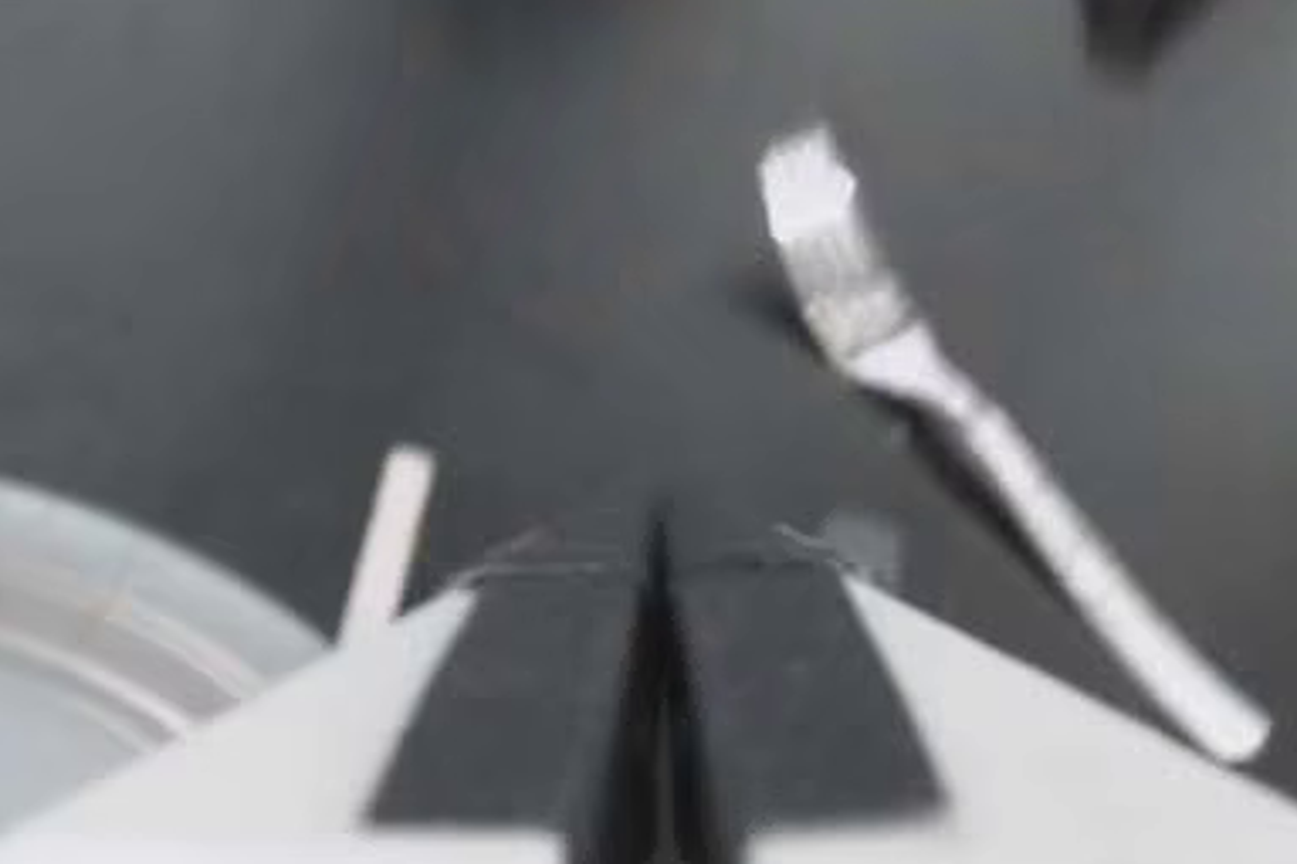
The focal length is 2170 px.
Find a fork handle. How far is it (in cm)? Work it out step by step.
Pixel: (1173, 672)
Edges: (945, 400), (1252, 757)
Span in pixels = sqrt((1252 - 945)**2 + (757 - 400)**2) = 471 px
Real span ~ 9.3 cm
Depth = focal length * real span / span in pixels = 2170 * 9.3 / 471 = 42.8 cm
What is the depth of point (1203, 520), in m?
0.449
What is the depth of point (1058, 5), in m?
0.528
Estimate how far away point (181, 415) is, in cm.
38.5
